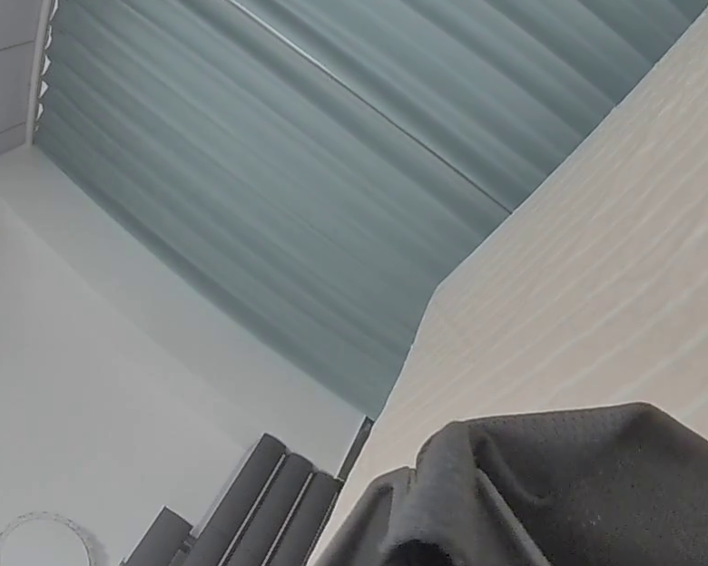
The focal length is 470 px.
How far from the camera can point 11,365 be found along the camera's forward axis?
236.5cm

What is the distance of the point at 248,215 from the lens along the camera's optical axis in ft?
7.75

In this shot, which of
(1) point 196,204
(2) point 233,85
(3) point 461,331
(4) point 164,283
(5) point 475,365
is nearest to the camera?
(5) point 475,365

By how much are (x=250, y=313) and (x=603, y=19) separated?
2336 millimetres

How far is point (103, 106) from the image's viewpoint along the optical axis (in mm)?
2363

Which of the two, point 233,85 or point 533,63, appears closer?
point 533,63

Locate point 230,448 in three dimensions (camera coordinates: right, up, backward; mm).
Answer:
(-732, -970, -2701)

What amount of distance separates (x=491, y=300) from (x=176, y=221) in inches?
80.81

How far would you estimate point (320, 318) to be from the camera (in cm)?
257.7

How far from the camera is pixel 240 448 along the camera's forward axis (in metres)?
2.72

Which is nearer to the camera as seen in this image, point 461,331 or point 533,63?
point 461,331

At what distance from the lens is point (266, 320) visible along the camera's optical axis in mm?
2770

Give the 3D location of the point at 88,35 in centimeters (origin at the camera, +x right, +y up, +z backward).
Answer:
(-144.8, 125.7, -213.7)

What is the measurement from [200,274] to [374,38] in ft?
5.74

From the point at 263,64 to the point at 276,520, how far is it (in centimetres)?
217.3

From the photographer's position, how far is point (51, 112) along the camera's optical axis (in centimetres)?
258.0

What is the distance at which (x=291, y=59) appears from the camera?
179.4cm

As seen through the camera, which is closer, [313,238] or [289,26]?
[289,26]

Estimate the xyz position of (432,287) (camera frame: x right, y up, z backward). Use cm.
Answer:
(36.3, -2.2, -216.5)

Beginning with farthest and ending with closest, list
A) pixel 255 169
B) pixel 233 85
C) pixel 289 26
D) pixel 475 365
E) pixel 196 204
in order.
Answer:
pixel 196 204 > pixel 255 169 > pixel 233 85 > pixel 289 26 > pixel 475 365

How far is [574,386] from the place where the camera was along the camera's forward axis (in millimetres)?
576

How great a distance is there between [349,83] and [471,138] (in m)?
0.53

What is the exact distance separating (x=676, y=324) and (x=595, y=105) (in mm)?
1286
